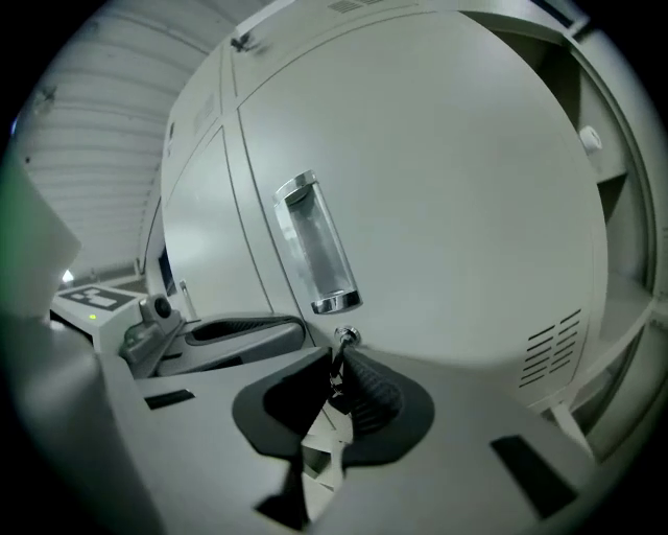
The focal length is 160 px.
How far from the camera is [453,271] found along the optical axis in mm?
85

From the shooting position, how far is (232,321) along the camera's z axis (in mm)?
123

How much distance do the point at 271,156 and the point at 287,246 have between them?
0.08m

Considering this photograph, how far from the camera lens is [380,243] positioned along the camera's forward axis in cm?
9.9

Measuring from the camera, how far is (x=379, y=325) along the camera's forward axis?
0.357ft

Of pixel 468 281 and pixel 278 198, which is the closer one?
pixel 468 281

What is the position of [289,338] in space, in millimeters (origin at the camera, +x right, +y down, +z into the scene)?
(-33, 49, 106)

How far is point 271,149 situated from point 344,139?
0.224 feet

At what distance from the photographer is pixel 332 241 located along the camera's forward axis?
11.0 cm

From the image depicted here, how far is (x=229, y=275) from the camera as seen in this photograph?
0.532ft

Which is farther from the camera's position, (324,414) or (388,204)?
(324,414)

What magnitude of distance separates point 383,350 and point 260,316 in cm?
11.0

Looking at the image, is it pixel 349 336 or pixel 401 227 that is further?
pixel 349 336

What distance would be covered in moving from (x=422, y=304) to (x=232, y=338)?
0.13 m

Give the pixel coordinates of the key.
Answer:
(340,348)

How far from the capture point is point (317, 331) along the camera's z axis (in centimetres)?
13.0

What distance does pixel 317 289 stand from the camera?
0.12 metres

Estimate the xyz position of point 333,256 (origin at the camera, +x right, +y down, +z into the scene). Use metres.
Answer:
(-0.002, -0.009, 0.112)
